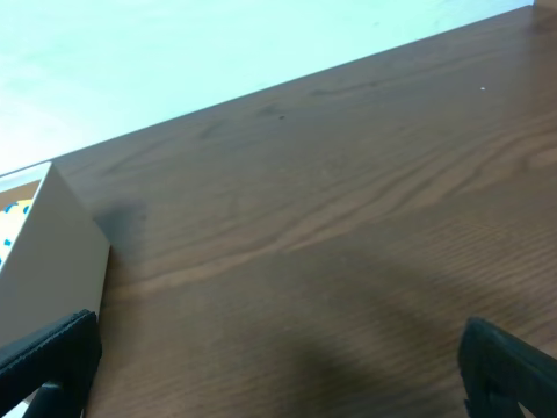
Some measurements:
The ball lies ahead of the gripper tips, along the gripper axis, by 18 cm.
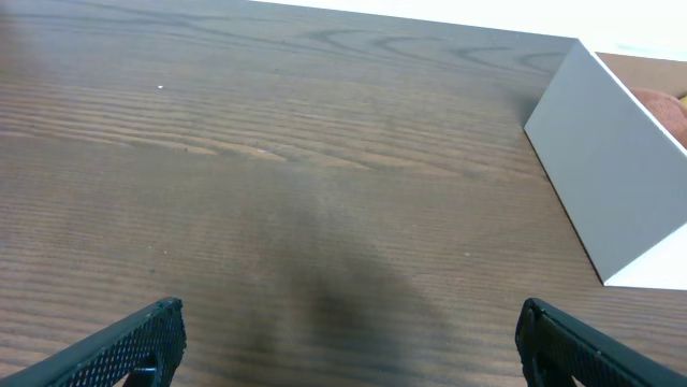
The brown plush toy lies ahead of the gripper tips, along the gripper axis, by 19 cm.
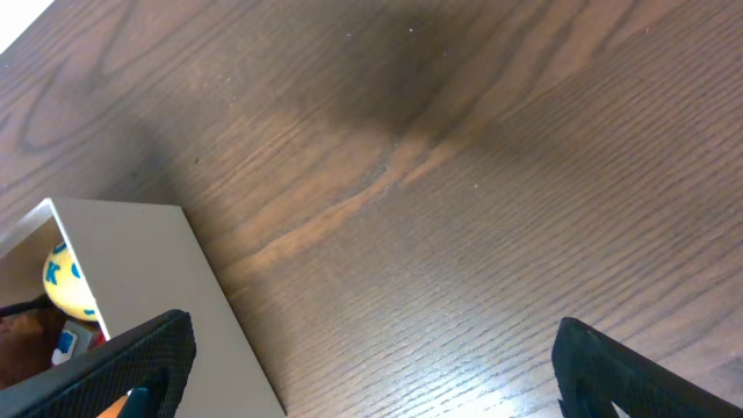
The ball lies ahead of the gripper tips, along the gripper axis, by 11 cm.
